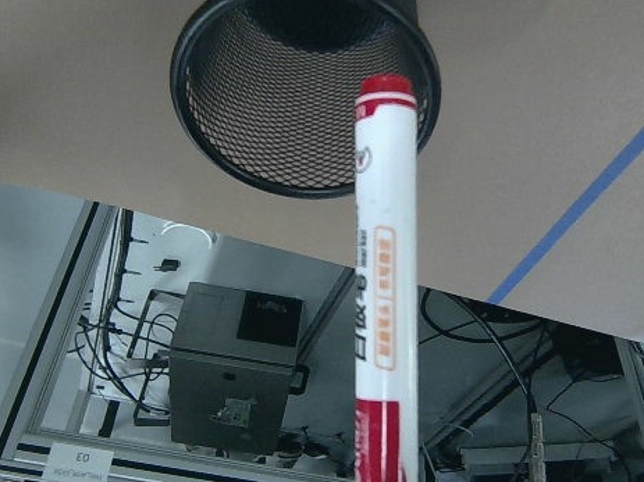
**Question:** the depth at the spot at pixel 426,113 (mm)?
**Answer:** Looks like 221 millimetres.

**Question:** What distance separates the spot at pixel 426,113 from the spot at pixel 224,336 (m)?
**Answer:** Close to 1.374 metres.

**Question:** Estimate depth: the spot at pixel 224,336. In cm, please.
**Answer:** The spot at pixel 224,336 sits about 154.2 centimetres away.

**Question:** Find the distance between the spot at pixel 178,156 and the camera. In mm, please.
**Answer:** Maybe 367 millimetres.

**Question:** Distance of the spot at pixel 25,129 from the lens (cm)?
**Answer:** Depth: 35.7 centimetres.

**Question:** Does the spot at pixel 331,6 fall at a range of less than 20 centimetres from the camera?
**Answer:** No

